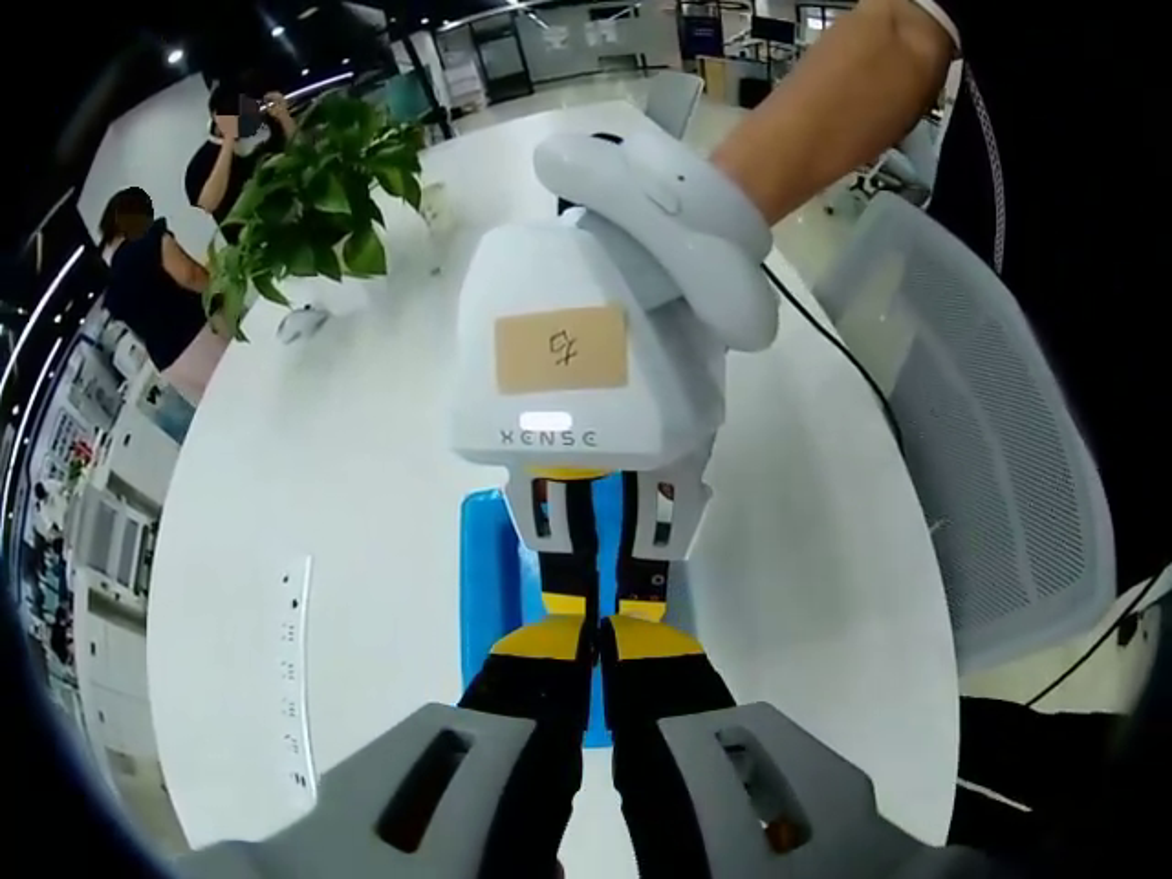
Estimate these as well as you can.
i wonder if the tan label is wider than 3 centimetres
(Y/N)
N
